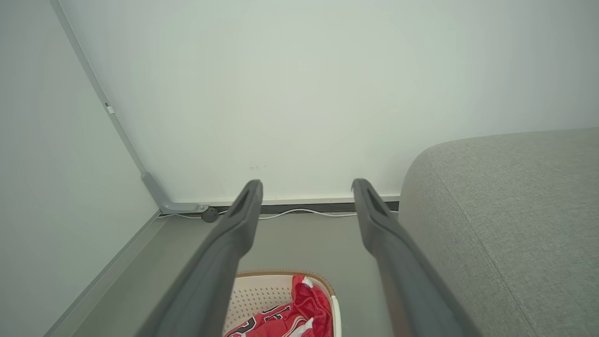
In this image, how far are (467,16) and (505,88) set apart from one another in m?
0.198

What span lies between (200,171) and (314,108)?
445mm

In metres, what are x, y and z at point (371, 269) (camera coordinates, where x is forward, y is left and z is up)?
(0.581, -0.182, -0.258)

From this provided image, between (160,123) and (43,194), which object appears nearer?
(43,194)

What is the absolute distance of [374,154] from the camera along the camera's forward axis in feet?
2.195

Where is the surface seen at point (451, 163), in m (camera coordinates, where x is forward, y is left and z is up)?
(0.397, -0.263, 0.007)

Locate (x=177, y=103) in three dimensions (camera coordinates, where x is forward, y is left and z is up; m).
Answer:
(0.667, 0.354, 0.184)

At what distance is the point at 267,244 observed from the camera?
70.8 centimetres

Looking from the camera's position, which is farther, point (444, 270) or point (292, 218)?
point (292, 218)

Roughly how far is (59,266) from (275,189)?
58.6 centimetres

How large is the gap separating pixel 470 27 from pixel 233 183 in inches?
29.85

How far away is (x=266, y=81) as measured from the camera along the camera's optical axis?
1.980 ft

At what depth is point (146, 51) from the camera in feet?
1.962

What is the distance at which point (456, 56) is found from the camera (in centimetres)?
51.5

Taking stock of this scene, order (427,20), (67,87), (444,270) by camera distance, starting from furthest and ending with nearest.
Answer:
(67,87) > (427,20) > (444,270)

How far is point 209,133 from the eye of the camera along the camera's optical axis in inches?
27.76

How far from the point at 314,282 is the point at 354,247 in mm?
234

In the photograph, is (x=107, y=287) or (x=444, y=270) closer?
(x=444, y=270)

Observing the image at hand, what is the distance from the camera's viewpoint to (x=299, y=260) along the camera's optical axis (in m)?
0.639

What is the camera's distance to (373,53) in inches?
21.10

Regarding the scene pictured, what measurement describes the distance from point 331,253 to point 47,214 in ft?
2.313

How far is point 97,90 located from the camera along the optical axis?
0.648 m

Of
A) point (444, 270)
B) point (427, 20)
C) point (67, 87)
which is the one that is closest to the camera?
point (444, 270)
